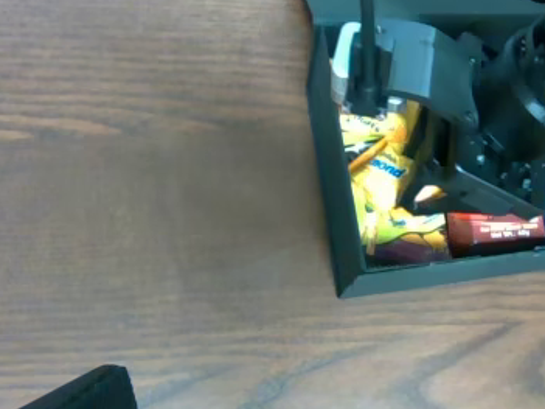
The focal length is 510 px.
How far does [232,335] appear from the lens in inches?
14.05

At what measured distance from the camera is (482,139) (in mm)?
248

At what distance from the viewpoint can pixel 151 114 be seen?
41.5 centimetres

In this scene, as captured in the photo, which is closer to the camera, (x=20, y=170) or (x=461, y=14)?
(x=461, y=14)

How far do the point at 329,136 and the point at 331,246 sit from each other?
0.082m

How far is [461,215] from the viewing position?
0.347 m

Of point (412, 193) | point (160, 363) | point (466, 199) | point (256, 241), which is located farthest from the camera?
point (256, 241)

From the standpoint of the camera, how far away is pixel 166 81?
426 millimetres

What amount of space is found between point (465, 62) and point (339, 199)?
0.126 meters

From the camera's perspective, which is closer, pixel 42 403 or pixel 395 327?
pixel 42 403

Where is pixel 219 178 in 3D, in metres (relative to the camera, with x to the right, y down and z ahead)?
(-0.038, -0.020, 0.398)

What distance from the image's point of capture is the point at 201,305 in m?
0.364

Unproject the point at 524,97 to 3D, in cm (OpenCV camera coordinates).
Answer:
(11.8, -5.1, 22.2)

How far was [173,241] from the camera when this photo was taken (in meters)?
0.380

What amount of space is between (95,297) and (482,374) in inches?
10.95

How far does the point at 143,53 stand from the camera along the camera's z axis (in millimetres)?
435

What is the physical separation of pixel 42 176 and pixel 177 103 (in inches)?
4.34

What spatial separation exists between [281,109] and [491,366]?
0.259m

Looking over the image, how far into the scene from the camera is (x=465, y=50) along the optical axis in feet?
0.865

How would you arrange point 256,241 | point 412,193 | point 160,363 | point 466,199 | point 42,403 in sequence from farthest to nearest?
point 256,241 → point 160,363 → point 412,193 → point 466,199 → point 42,403

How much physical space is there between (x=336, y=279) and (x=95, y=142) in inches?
8.15

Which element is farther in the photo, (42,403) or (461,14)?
(461,14)

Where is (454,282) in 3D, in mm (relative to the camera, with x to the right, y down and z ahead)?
(138, 59, 367)
